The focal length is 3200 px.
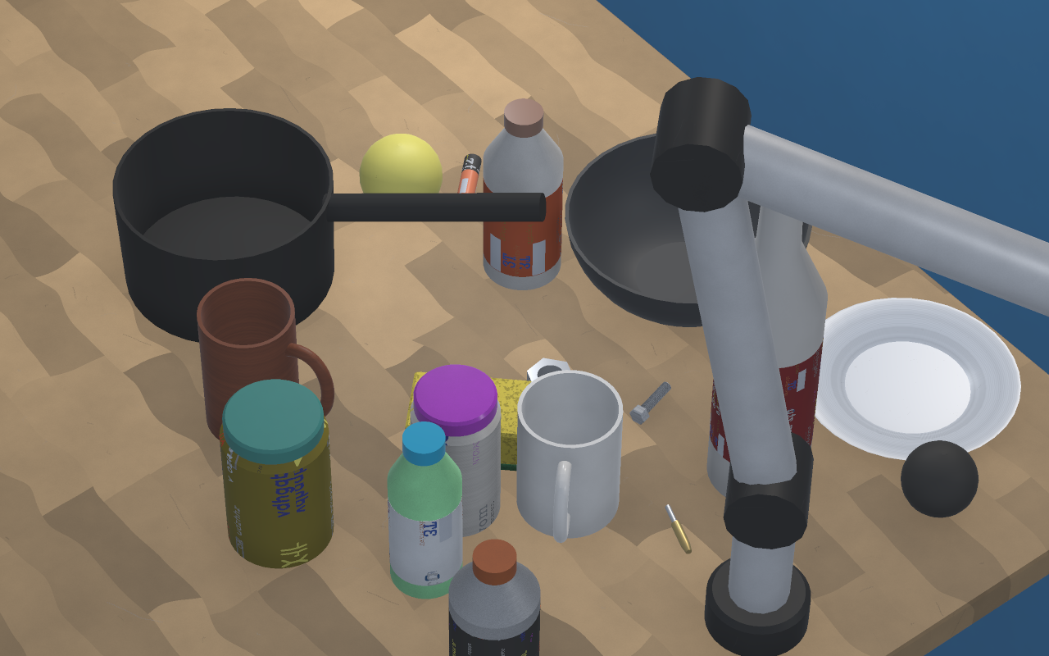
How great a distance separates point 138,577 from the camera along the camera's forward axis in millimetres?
2310

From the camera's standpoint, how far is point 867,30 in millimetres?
2853

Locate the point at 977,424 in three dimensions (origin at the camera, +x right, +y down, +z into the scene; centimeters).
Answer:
(34.1, 7.3, 240.6)

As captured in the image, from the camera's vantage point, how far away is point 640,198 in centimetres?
255.1

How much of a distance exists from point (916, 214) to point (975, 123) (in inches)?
32.21

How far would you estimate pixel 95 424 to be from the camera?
2413mm

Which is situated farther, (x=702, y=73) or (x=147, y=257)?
(x=702, y=73)

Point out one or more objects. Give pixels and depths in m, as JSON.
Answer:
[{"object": "bottle", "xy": [494, 605], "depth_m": 2.165}]

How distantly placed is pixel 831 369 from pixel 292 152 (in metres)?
0.459

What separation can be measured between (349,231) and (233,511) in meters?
0.351

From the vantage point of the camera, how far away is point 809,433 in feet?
7.650

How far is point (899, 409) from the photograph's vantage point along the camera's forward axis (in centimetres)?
242.6

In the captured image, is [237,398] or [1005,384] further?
[1005,384]

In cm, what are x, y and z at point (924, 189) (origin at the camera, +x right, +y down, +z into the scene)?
(36.2, -12.6, 289.2)

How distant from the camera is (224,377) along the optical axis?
234.5 cm

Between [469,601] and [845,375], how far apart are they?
0.424m

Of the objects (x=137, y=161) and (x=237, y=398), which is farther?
(x=137, y=161)

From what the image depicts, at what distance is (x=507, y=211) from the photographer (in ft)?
7.914
